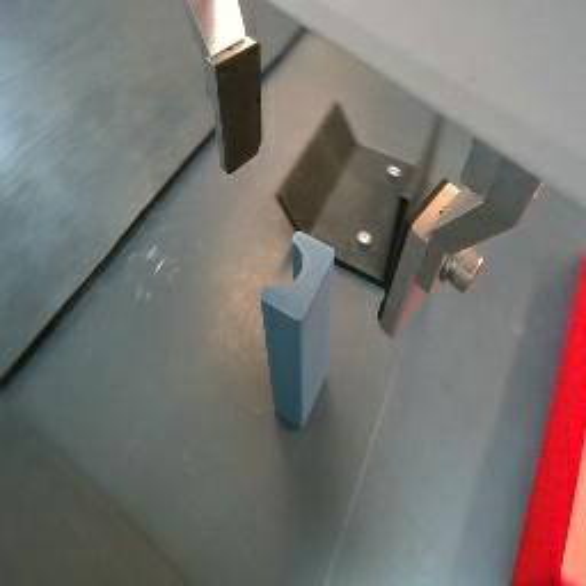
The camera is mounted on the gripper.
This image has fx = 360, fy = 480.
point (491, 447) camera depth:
9.3 in
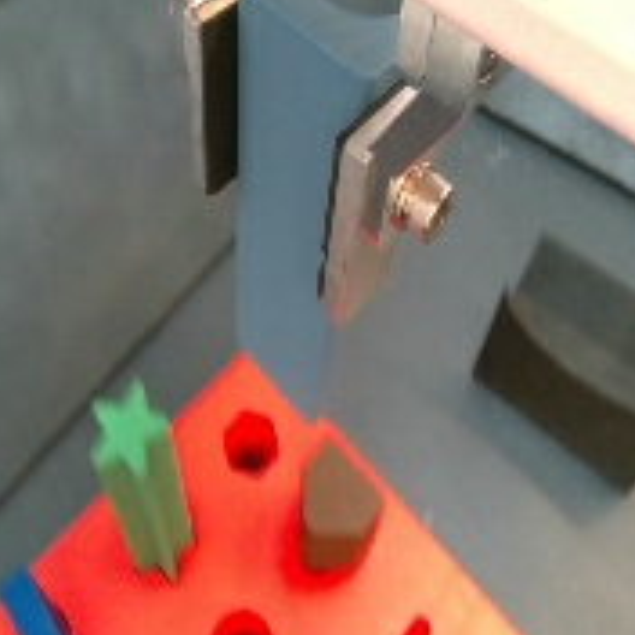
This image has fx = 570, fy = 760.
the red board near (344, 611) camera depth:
12.2 in
